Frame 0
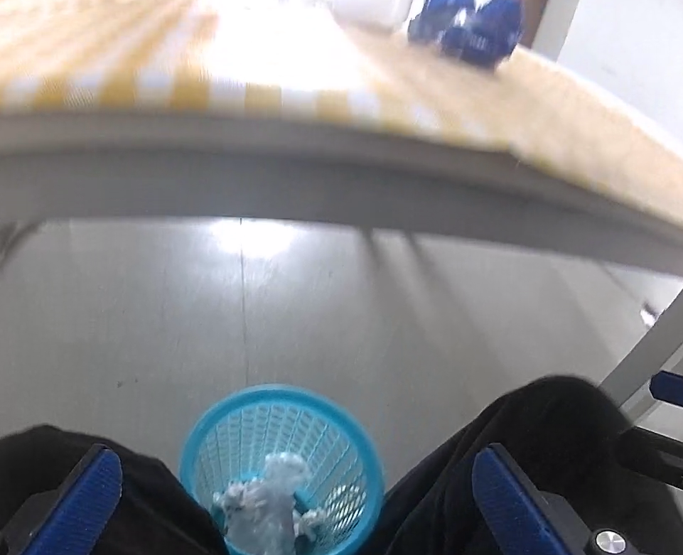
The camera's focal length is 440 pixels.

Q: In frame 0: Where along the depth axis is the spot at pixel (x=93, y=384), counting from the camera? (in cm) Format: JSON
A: {"estimate_cm": 78.8}
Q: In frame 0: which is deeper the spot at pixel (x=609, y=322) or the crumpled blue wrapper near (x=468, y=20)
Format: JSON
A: {"estimate": "spot at pixel (x=609, y=322)"}
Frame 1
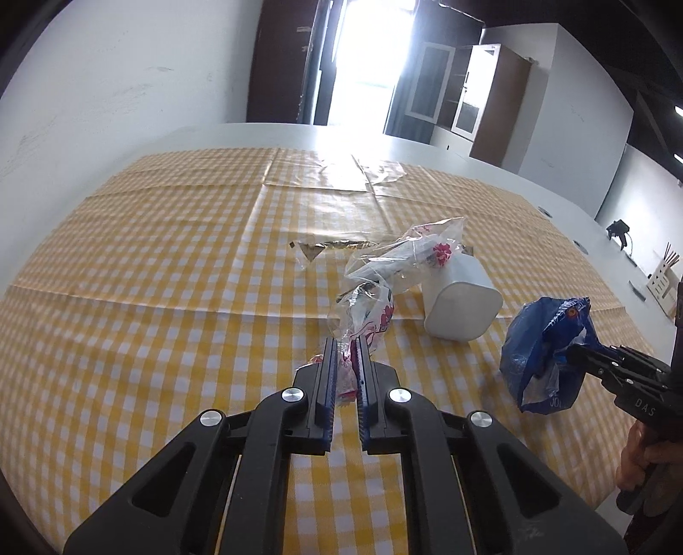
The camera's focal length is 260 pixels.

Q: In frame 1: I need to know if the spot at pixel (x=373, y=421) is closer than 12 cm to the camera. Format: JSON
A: {"estimate": true}
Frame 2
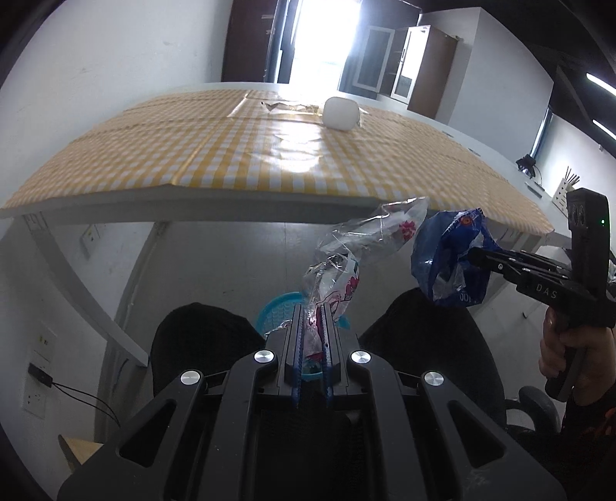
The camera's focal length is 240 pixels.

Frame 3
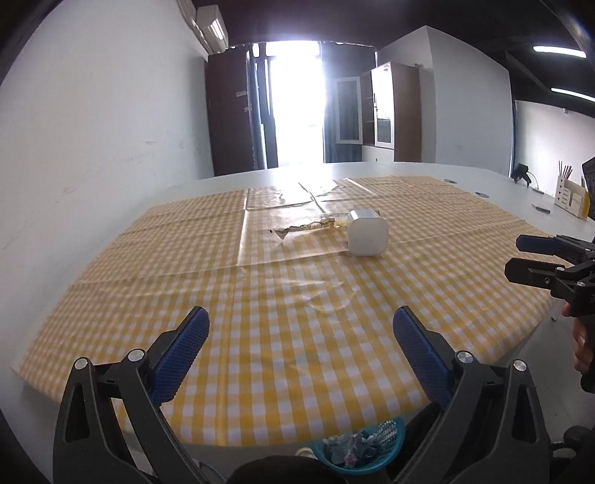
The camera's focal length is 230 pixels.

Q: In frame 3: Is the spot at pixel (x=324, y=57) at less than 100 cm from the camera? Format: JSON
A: {"estimate": false}
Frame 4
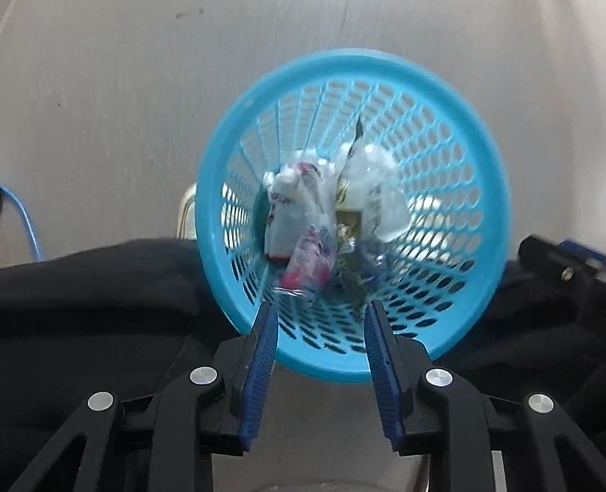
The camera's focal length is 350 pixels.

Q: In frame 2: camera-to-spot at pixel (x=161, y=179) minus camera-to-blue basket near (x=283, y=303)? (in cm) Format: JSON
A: {"estimate_cm": -52.8}
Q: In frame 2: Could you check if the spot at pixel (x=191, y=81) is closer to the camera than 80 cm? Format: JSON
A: {"estimate": false}
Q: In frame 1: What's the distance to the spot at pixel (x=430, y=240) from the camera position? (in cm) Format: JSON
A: {"estimate_cm": 20.7}
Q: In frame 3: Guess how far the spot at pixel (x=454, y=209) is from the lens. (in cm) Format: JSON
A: {"estimate_cm": 53.2}
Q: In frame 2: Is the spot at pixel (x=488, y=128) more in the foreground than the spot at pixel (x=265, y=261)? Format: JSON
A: {"estimate": false}
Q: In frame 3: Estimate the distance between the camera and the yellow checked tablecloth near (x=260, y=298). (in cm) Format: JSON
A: {"estimate_cm": 28.4}
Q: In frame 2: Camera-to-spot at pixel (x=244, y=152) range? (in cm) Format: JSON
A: {"estimate_cm": 25.0}
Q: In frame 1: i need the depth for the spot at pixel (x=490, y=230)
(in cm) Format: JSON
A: {"estimate_cm": 43.6}
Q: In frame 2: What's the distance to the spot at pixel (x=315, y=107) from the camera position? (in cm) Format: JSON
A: {"estimate_cm": 55.2}
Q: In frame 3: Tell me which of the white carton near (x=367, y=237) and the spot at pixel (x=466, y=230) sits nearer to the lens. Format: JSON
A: {"estimate": "white carton near (x=367, y=237)"}
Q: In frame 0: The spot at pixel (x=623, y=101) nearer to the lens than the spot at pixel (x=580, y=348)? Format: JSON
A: {"estimate": false}
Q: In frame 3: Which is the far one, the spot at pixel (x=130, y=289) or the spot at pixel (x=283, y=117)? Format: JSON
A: {"estimate": "spot at pixel (x=283, y=117)"}
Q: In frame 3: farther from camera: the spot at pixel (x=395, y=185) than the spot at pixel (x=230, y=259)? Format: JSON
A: {"estimate": true}
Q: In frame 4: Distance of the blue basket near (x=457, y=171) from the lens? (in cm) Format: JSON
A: {"estimate_cm": 32.1}
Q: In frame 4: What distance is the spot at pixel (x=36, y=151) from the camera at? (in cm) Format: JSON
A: {"estimate_cm": 43.9}
